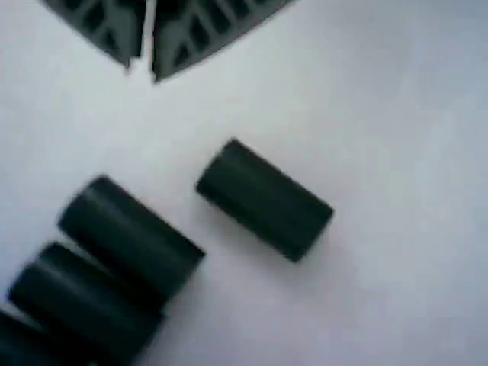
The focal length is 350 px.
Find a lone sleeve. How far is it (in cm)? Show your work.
Location: (263, 199)
Edge pixels: (212, 161), (316, 238)
Apparent size = √((316 - 212)² + (238 - 161)²) = 129 px
Physical size ≈ 7.1 cm
Depth = focal length × physical size / apparent size = 350 × 7.1 / 129 = 19.3 cm
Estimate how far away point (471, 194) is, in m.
0.236
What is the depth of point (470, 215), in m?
0.239
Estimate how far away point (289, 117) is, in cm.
22.2
